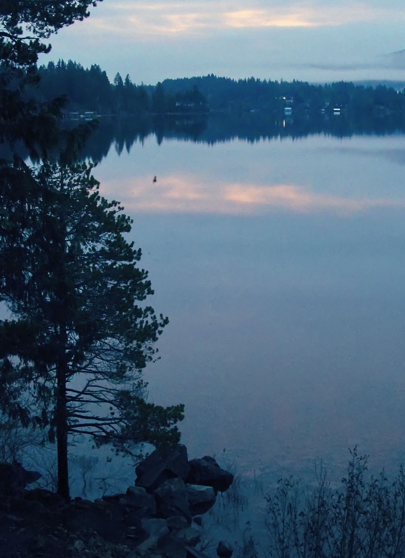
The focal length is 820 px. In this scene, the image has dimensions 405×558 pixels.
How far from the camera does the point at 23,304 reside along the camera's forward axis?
13.7 meters

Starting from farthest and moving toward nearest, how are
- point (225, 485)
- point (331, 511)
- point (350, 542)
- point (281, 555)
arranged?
point (225, 485) → point (331, 511) → point (281, 555) → point (350, 542)

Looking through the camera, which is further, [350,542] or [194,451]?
[194,451]

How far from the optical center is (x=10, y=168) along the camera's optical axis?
31.5ft

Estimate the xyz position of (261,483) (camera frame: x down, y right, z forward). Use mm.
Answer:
(4071, 1174, 16452)

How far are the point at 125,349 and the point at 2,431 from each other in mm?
3009

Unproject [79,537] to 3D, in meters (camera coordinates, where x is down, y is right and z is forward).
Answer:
(3.62, -1.72, 11.64)

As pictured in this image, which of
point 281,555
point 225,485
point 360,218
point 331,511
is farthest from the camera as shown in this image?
point 360,218

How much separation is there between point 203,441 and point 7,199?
33.6 ft

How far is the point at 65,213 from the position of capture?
47.3 ft

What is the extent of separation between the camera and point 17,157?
9.65 meters

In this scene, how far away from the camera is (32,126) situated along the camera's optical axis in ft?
30.1

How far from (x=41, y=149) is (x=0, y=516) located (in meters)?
5.27

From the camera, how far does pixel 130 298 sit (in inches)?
587

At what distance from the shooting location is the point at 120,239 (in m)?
15.1

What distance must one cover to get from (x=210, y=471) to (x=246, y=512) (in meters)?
1.34

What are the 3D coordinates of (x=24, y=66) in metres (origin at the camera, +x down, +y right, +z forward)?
(-2.52, -2.11, 9.70)

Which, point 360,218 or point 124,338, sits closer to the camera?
point 124,338

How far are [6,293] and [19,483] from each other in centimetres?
395

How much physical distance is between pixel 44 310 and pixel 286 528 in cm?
576

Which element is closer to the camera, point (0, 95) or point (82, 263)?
point (0, 95)

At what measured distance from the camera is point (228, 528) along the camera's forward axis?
1521 centimetres

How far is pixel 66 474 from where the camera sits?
15.1 meters
